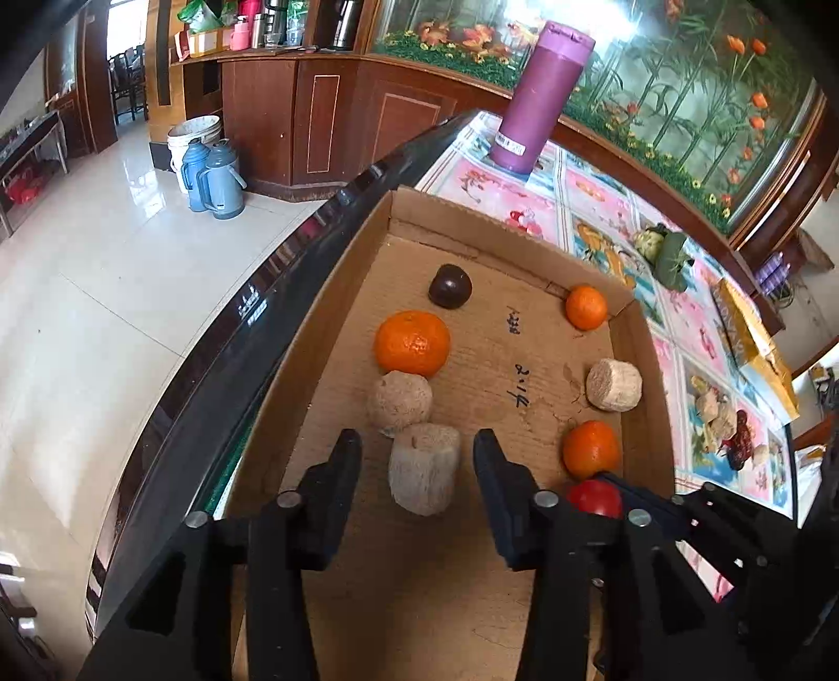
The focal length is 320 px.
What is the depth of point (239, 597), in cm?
8.2
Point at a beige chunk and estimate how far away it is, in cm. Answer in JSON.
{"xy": [423, 474], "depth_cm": 11.0}
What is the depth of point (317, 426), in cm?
13.9
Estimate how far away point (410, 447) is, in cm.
11.4
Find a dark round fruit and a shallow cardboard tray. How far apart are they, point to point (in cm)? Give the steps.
Dark round fruit: at (450, 286), depth ≈ 18.0 cm
Shallow cardboard tray: at (643, 336), depth ≈ 19.3 cm
Offset across the image ≈ 14.8 cm
Depth offset = 19.3 - 18.0 = 1.3 cm
Total distance = sqrt(offset across the image^2 + depth offset^2) = sqrt(14.8^2 + 1.3^2) = 14.9 cm
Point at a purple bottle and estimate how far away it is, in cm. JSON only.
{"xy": [540, 95], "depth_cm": 25.8}
